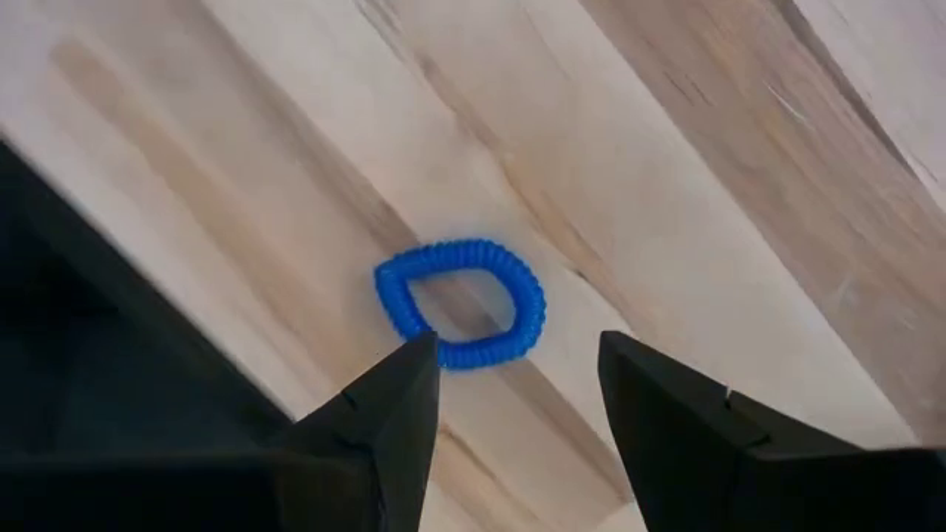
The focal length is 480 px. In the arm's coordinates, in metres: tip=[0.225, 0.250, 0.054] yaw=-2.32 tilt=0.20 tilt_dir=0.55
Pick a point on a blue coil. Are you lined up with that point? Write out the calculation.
Blue coil: pixel (475, 253)
Spot straight below the gripper: (546, 265)
Error right in the picture ≈ -0.023 m
Error up in the picture ≈ 0.006 m
Picture right, in the arm's axes = (cos(yaw), sin(yaw)) = (cos(-2.32), sin(-2.32)) = (-0.681, -0.732)
Picture up, in the arm's axes = (-sin(yaw), cos(yaw)) = (0.732, -0.681)
Move = error right · picture right + error up · picture up = -0.023 · (-0.681, -0.732) + 0.006 · (0.732, -0.681) = (0.020, 0.013) m
Target = tip + move = (0.225, 0.250) + (0.020, 0.013) = (0.245, 0.263) m
Distance to move = √(0.020² + 0.013²) = 0.024 m
Lined up (within 0.02 m)? 0.024 ≥ 0.02, so no
